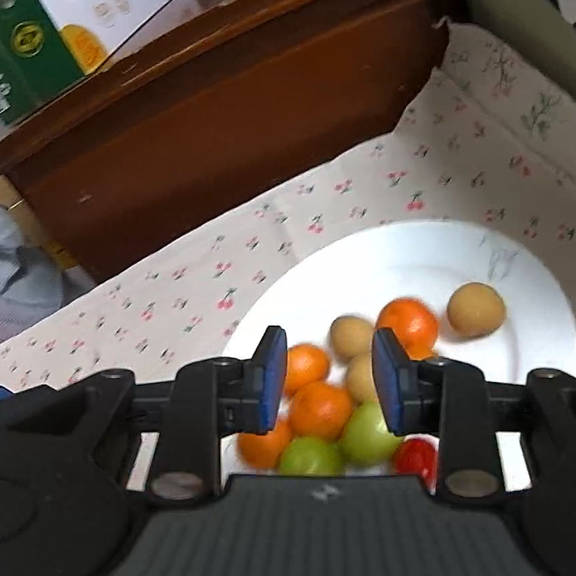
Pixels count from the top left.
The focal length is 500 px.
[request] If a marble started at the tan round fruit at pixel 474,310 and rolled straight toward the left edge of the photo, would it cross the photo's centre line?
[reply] yes
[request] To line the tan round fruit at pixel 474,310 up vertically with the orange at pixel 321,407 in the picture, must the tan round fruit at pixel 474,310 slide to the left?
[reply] yes
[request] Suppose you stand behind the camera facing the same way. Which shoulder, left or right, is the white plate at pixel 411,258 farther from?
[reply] left
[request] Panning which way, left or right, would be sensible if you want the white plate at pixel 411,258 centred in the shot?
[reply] right
